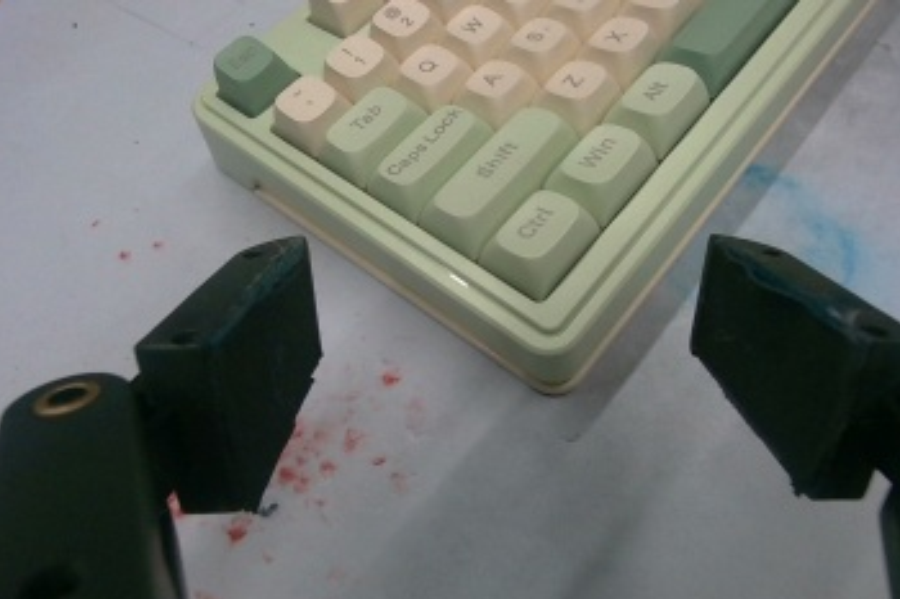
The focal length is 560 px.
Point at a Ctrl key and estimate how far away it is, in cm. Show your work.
Pixel: (538, 235)
Endpoints: (509, 280), (574, 200)
Size in the image = √((574 - 509)² + (280 - 200)²) = 103 px
Real size ≈ 2.2 cm
Distance = focal length · real size / size in the image = 560 · 2.2 / 103 = 12.0 cm
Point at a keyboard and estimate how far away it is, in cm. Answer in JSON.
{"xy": [513, 142], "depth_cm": 13.3}
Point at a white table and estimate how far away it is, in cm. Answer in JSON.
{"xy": [63, 155], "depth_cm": 22.0}
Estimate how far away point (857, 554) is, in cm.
10.5
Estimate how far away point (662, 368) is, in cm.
12.9
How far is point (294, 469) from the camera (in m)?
0.136
